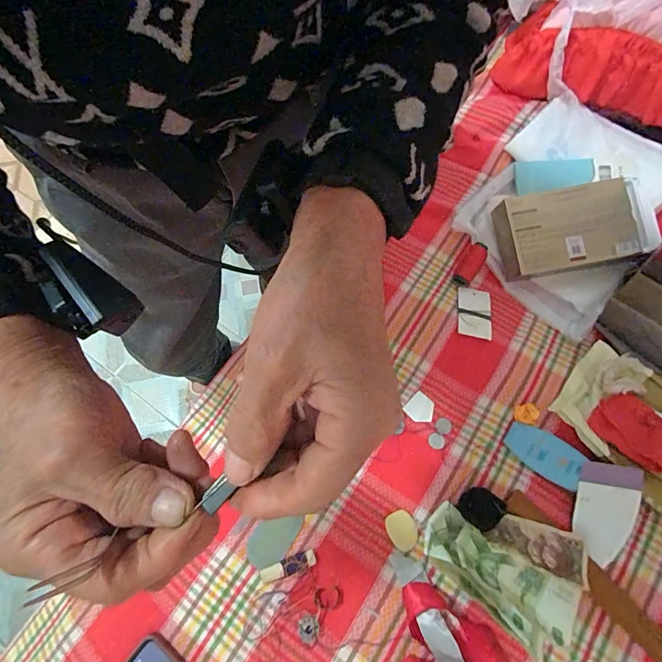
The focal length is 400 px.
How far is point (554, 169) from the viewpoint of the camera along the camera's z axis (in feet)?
1.850

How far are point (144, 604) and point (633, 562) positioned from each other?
20.16 inches

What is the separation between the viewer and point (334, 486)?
16.0 centimetres

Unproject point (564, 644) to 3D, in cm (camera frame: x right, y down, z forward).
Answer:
(22.4, 30.1, 39.7)

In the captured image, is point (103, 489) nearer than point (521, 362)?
Yes

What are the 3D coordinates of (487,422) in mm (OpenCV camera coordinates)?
(182, 106, 473)

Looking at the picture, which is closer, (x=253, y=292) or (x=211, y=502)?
(x=211, y=502)

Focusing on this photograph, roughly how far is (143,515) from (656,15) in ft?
2.453

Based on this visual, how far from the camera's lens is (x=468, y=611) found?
16.09 inches

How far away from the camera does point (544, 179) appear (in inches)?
22.00

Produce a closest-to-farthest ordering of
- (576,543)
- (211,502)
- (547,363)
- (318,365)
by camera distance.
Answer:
(318,365), (211,502), (576,543), (547,363)

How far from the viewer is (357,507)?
0.442 metres

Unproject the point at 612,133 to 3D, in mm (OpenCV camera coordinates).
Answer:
(399, -282, 569)

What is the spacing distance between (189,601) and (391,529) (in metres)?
0.220

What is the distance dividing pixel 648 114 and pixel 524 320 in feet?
1.134

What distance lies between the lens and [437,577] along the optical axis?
420 millimetres

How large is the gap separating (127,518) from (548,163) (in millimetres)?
645

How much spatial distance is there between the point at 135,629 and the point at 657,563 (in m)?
0.543

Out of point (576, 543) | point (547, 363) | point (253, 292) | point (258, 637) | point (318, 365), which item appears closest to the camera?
point (318, 365)

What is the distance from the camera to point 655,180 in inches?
21.67

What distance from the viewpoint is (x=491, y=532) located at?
1.402 feet

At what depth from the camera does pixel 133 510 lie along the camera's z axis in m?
0.176

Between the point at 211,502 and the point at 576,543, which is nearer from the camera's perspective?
the point at 211,502
